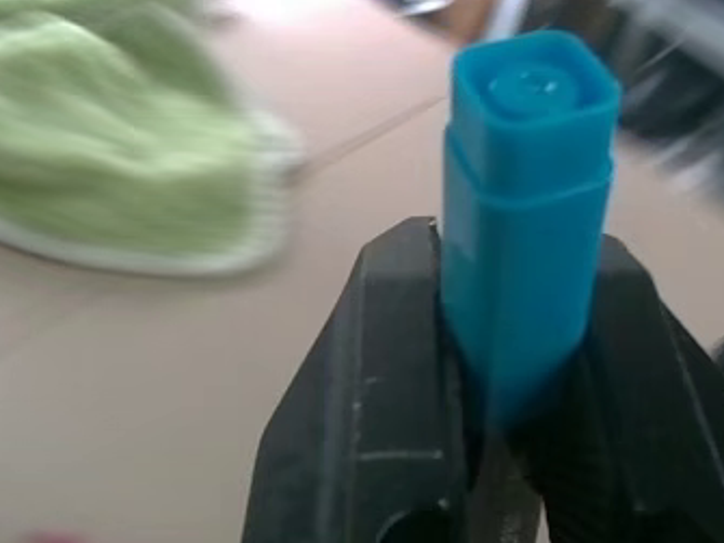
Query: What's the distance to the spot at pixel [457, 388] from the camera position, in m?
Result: About 0.068 m.
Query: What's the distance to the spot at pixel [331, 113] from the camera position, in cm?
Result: Approximately 51.7 cm.
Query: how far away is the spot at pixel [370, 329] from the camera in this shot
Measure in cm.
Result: Roughly 7.2 cm.
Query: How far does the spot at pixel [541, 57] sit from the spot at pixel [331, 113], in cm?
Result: About 45.9 cm apart.
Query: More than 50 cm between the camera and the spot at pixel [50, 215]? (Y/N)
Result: N
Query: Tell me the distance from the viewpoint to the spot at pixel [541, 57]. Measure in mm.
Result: Its depth is about 66 mm.
